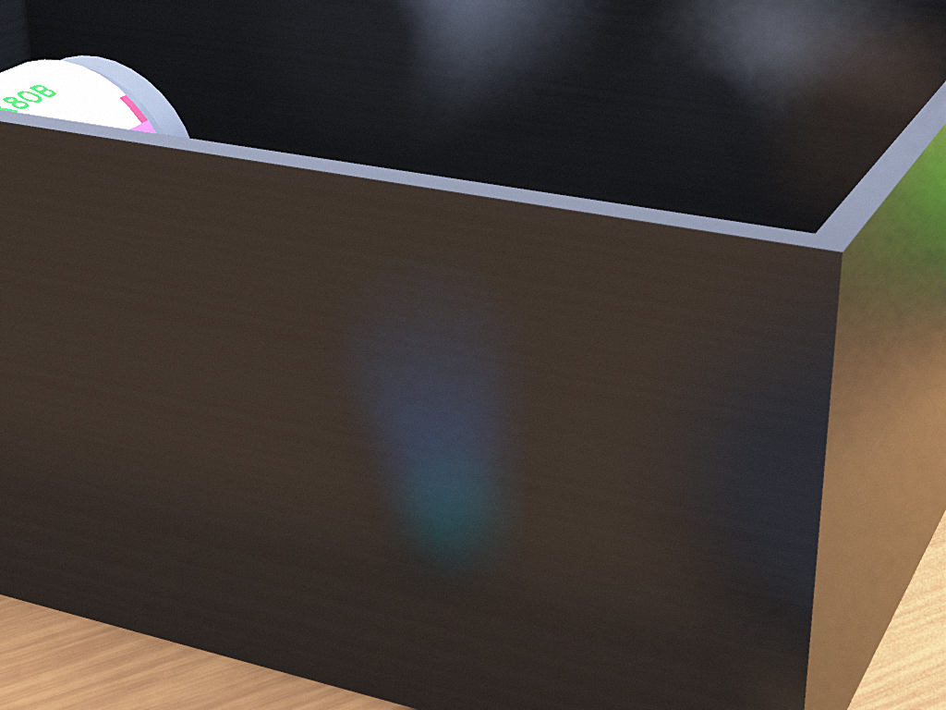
What is the distance between the surface at (538, 60) and the surface at (23, 329), measured point to point?
A. 388 millimetres
B. 254 millimetres
Answer: B. 254 millimetres
Distance between the surface at (241, 422) and the surface at (927, 349) please
A. 271 millimetres
B. 153 millimetres
C. 87 millimetres
Answer: B. 153 millimetres
At what distance from the camera does the surface at (538, 60) appear?
A. 312 millimetres
B. 877 millimetres
C. 621 millimetres
D. 440 millimetres
Answer: C. 621 millimetres
distance from camera to the surface at (241, 422)?
A. 401 millimetres
B. 185 millimetres
Answer: A. 401 millimetres
